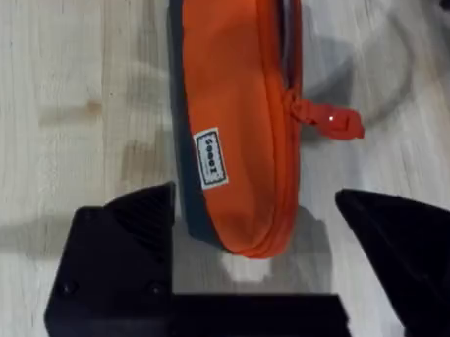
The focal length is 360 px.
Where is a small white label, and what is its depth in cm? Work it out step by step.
Pixel: (208, 157)
Endpoints: (204, 130), (215, 186)
Apparent size = sqrt((215 - 204)^2 + (186 - 130)^2) = 57 px
Physical size: about 3.6 cm
Distance from the camera = focal length * physical size / apparent size = 360 * 3.6 / 57 = 22.7 cm
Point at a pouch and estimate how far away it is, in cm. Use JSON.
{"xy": [234, 117], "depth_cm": 20.8}
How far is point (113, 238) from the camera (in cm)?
12.8
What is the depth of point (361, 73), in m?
0.317
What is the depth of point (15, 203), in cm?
24.9
